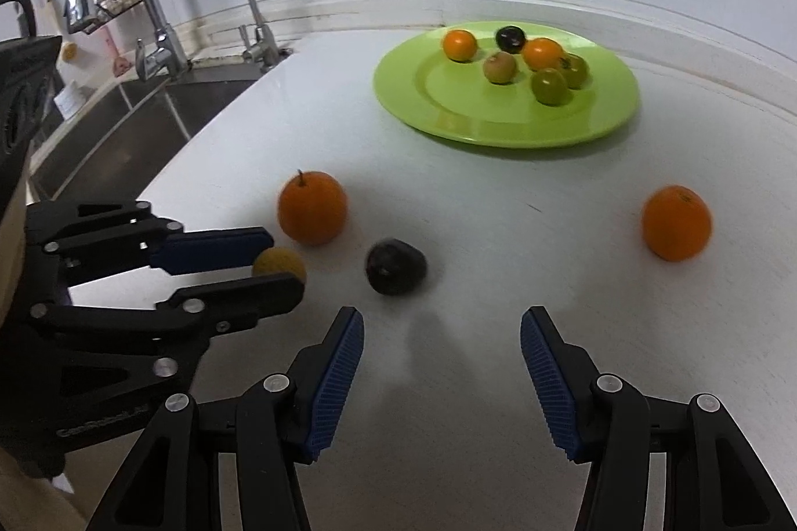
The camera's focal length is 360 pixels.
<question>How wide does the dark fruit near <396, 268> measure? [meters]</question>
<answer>The dark fruit near <396, 268>: about 0.027 m.</answer>
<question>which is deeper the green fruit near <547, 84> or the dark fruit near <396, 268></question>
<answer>The green fruit, by depth.</answer>
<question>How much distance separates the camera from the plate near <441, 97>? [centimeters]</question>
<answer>26.7 cm or so.</answer>
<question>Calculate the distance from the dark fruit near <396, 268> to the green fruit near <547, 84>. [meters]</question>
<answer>I'd say 0.175 m.</answer>
